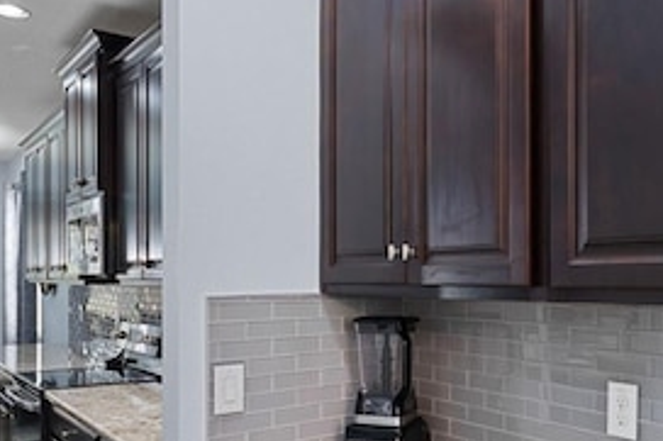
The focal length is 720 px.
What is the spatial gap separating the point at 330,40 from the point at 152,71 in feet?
5.10

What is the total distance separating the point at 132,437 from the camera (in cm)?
240

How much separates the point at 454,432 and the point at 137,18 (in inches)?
114

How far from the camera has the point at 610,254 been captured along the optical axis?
3.83ft

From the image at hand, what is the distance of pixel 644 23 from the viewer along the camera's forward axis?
1.12m

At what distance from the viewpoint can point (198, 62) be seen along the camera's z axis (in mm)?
1916

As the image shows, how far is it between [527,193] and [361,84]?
26.7 inches

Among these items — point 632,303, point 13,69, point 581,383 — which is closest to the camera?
point 632,303

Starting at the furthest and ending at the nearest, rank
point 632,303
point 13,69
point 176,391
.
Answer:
point 13,69
point 176,391
point 632,303

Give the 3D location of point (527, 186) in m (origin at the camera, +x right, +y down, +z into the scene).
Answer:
(0.37, -0.06, 1.33)

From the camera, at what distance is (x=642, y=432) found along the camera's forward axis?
4.66 ft

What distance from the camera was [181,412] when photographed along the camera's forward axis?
72.7 inches

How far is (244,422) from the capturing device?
189cm

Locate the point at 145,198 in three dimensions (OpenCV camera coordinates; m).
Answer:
(-0.80, -0.09, 3.45)

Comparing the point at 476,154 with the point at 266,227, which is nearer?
the point at 476,154

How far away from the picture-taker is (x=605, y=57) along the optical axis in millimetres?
1189

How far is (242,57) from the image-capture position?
1.96 meters

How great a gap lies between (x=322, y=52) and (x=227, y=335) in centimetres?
80

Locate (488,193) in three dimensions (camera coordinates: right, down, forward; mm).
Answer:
(318, -53, 1417)

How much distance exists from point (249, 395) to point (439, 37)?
3.31 ft

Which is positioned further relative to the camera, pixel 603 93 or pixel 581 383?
pixel 581 383

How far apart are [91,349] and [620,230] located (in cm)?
458
